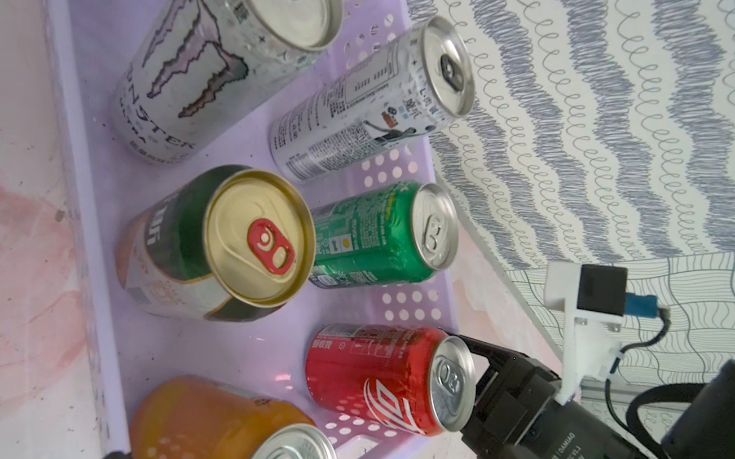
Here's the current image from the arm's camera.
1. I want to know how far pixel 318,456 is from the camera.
6.3 inches.
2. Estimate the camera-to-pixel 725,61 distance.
13.9 inches.
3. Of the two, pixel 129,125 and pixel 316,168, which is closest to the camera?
Pixel 129,125.
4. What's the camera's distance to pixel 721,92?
14.6 inches.
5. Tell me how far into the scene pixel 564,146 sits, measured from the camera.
17.6 inches.
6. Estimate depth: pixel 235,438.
5.7 inches.
